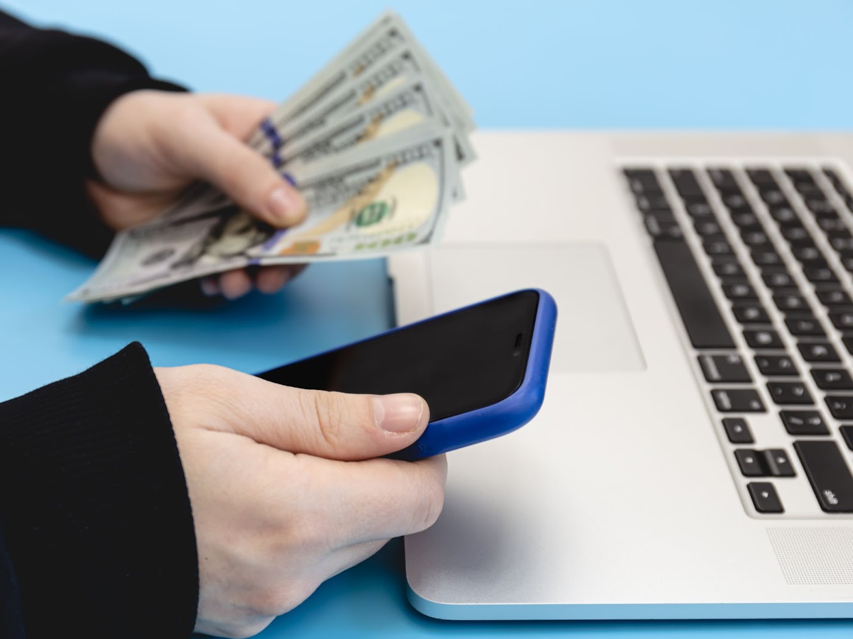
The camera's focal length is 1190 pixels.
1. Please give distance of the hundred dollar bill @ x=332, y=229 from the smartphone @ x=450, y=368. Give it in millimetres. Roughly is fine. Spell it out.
one hundred thirty-eight millimetres
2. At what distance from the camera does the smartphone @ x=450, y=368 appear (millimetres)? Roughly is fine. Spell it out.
three hundred eighty-six millimetres
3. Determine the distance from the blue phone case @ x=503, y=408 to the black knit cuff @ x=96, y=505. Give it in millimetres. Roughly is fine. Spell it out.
one hundred twenty-seven millimetres
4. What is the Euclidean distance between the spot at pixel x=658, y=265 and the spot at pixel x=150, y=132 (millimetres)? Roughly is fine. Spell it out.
two hundred thirty-five millimetres
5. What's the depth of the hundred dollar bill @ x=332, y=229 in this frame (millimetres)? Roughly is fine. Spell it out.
five hundred six millimetres
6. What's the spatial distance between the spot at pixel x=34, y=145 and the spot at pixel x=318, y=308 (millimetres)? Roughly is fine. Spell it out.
one hundred sixty-two millimetres
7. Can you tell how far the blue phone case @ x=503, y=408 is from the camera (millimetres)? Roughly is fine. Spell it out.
three hundred fifty-one millimetres
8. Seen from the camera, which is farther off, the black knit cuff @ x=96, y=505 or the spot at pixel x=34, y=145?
the spot at pixel x=34, y=145
